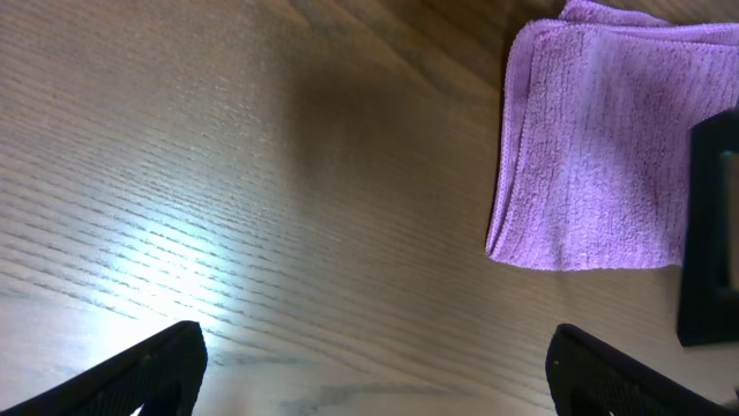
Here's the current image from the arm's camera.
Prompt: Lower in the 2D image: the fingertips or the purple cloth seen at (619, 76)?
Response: The fingertips are lower in the 2D image.

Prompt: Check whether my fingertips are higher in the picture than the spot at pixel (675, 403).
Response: Yes.

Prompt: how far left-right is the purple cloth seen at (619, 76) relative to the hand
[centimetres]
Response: About 16.2 centimetres right.

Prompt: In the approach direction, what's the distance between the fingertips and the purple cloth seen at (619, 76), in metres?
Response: 0.186 metres ahead.

